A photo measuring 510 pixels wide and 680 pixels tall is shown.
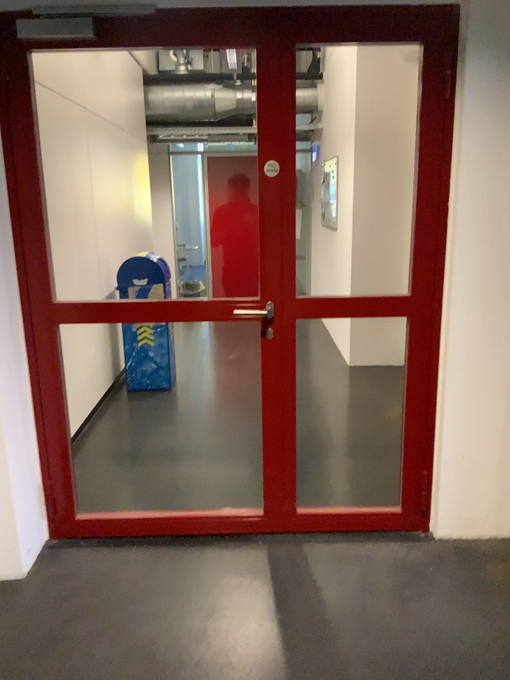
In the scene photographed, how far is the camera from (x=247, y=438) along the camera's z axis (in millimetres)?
3730

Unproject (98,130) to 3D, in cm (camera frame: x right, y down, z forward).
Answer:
(-119, -157, 428)

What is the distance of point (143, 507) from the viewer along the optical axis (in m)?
2.82

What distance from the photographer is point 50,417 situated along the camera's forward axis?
2453 millimetres

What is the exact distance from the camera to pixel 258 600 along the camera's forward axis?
7.10 ft

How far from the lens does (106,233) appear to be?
4508mm

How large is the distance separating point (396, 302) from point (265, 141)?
860 millimetres

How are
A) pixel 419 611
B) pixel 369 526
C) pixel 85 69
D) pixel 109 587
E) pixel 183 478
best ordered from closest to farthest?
pixel 419 611, pixel 109 587, pixel 369 526, pixel 183 478, pixel 85 69

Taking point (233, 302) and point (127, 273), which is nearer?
point (233, 302)

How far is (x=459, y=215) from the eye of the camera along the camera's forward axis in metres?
2.23

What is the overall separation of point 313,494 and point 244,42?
2.10m

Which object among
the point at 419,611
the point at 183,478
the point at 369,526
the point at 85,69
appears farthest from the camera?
the point at 85,69

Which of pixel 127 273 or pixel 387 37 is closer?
pixel 387 37

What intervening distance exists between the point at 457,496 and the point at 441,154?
4.80 ft

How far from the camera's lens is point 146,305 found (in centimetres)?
237

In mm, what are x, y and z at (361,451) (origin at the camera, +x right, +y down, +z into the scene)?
(639, 690, 3445)

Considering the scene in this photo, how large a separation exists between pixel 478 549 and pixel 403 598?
1.63 feet

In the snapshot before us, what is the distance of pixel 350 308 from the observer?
2.41 m

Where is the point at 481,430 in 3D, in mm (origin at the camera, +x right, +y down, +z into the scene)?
(969, 398, 2447)

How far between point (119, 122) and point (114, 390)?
2.30 meters

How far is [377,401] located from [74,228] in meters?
2.50

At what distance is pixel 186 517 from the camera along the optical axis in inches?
104
